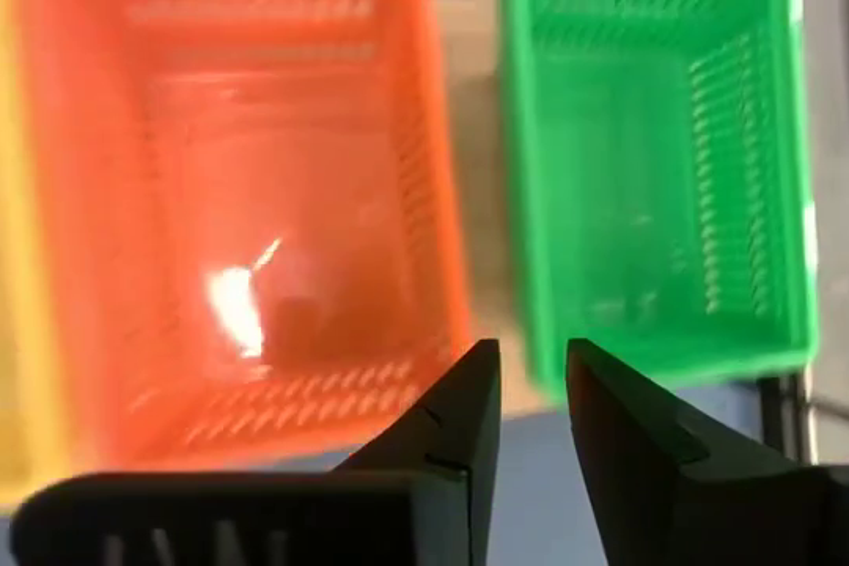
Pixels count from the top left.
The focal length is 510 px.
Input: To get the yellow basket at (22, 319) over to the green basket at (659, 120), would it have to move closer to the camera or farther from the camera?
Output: farther
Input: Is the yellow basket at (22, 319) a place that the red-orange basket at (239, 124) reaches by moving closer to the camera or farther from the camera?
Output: closer
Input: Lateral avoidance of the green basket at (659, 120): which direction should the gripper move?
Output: left
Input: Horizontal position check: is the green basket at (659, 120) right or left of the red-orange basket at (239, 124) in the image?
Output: right
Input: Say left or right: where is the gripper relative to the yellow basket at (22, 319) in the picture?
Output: right
